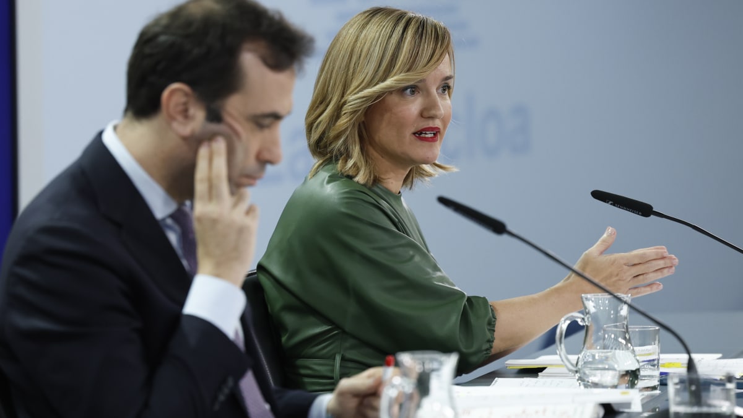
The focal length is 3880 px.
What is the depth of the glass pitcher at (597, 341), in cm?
590.5
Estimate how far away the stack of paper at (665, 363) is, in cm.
617.4
